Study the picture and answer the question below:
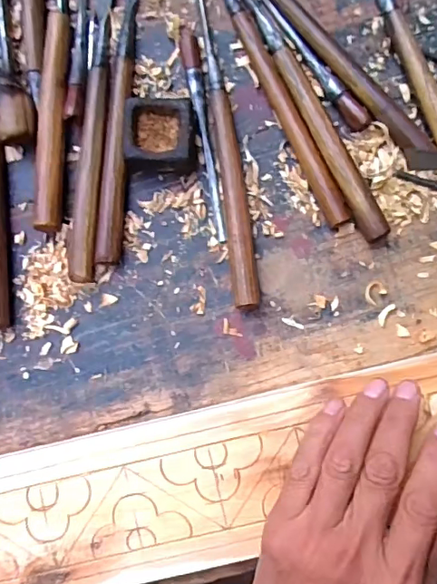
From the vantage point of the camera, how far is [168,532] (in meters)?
0.326

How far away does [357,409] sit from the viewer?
29.1 centimetres

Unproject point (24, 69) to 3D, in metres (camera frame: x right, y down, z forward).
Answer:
(-0.143, -0.163, 0.382)

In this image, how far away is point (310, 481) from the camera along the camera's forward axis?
0.915 ft

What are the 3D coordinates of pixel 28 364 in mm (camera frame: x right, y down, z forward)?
(-137, 52, 370)

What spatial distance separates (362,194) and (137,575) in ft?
0.977

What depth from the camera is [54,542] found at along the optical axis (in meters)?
0.328

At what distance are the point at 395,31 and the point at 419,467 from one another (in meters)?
0.301

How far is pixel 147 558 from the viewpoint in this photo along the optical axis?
0.327 metres

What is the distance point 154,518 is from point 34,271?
0.192 meters

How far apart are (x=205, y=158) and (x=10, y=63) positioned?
0.524 feet

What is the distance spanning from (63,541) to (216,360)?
154mm

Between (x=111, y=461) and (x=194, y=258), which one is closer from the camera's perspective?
(x=111, y=461)

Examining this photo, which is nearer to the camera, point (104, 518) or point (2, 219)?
point (104, 518)

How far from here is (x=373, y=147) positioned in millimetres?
373

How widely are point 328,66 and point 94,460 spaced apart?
31.9 cm

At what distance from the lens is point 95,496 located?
1.078ft

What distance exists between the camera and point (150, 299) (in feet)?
1.218

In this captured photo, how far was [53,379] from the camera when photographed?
368mm

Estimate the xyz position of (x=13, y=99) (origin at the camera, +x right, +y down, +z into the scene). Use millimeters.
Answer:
(-145, -136, 365)
